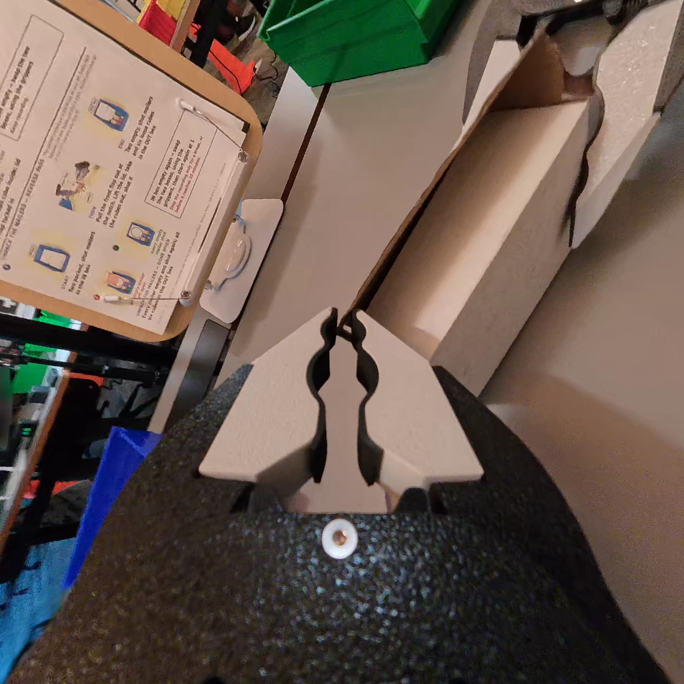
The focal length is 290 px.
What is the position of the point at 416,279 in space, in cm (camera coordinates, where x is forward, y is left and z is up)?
(15.4, -4.0, 3.4)

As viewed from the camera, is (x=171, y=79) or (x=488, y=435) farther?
(x=171, y=79)

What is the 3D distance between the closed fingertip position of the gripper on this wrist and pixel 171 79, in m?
0.408

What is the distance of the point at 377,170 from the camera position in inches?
14.19

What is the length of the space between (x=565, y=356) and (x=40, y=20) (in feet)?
1.937

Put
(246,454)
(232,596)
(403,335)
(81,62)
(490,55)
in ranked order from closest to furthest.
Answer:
(232,596) < (246,454) < (403,335) < (490,55) < (81,62)

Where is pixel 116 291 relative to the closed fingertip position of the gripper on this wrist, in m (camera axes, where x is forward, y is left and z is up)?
(0.198, 0.275, 0.048)

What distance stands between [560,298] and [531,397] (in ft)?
0.248

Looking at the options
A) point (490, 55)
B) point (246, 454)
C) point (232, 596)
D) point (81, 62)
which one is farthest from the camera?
point (81, 62)

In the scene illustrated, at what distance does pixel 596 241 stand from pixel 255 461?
0.263m

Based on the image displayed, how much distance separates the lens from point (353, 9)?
1.069 ft

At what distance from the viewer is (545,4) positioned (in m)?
0.148

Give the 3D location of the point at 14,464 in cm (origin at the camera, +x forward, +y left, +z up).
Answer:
(139.4, 158.9, -59.6)

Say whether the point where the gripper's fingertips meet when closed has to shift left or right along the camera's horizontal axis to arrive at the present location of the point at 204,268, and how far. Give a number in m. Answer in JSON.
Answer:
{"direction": "left", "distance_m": 0.176}

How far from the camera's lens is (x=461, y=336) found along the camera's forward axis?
151 mm

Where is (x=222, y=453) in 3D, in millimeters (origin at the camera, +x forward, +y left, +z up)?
(68, 29, -26)

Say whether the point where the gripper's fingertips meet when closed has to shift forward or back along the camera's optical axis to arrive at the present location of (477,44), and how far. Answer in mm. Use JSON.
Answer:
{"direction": "forward", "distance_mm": 23}

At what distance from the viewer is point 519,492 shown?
6.1cm

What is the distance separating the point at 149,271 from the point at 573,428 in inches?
17.70

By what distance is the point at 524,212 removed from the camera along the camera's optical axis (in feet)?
0.454

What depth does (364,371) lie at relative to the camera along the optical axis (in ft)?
0.339

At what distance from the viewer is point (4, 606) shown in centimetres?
327.9

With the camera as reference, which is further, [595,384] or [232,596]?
[595,384]

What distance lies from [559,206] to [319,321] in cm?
15.3

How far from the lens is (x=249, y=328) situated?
44.9 centimetres

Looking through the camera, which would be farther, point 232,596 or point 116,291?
point 116,291

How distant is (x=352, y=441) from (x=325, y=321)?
197mm
